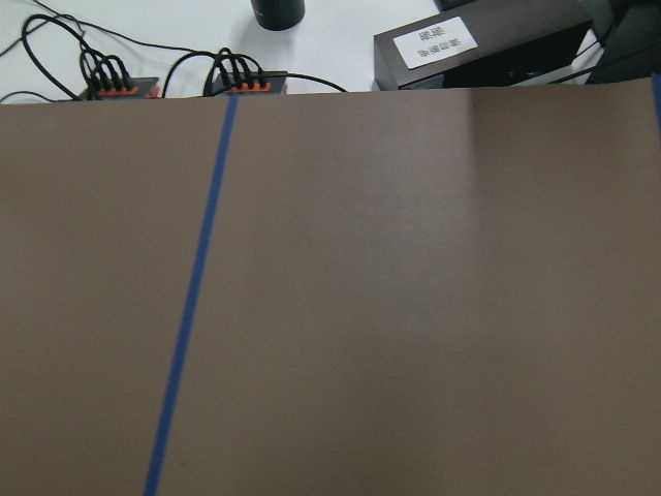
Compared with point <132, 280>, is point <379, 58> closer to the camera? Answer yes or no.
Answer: No.
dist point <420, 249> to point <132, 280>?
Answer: About 25.3 cm.
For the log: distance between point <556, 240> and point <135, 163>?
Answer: About 39.2 cm, straight-line.
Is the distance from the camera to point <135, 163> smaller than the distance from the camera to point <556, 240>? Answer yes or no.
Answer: No.
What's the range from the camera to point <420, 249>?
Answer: Around 40.3 cm.
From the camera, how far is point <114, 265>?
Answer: Estimated at 42.9 cm.
